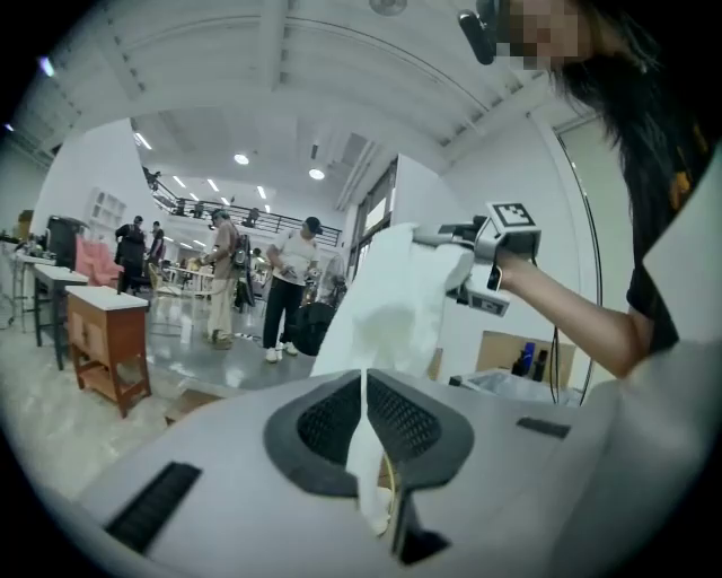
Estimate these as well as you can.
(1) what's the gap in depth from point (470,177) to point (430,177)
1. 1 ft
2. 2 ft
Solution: 2
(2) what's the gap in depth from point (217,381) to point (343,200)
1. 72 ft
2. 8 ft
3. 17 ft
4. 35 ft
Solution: 3
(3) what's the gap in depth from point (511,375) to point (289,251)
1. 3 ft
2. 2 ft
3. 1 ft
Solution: 1
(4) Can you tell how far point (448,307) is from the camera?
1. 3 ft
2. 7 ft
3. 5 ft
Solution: 3
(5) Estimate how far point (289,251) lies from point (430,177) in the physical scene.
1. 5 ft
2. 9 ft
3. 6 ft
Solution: 3
